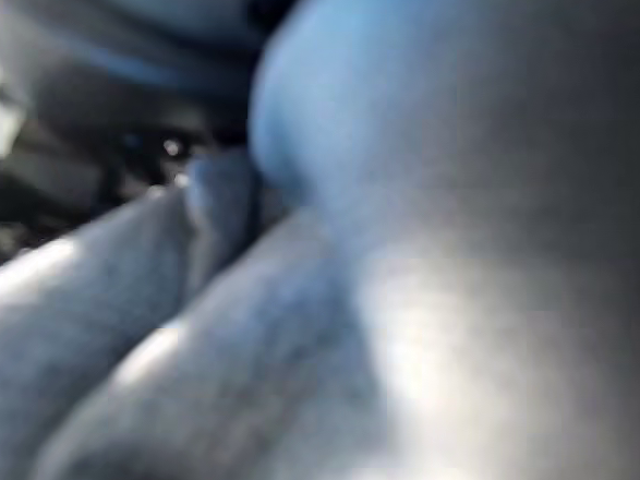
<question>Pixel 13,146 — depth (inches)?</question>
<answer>roughly 3.5 in</answer>
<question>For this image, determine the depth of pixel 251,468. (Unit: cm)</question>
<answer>roughly 3.7 cm</answer>
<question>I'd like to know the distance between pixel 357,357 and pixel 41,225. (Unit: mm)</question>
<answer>roughly 100 mm</answer>
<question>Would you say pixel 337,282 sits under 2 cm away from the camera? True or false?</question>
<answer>false</answer>
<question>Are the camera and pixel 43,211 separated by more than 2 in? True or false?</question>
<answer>true</answer>
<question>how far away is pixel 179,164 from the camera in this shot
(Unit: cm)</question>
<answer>roughly 8.6 cm</answer>
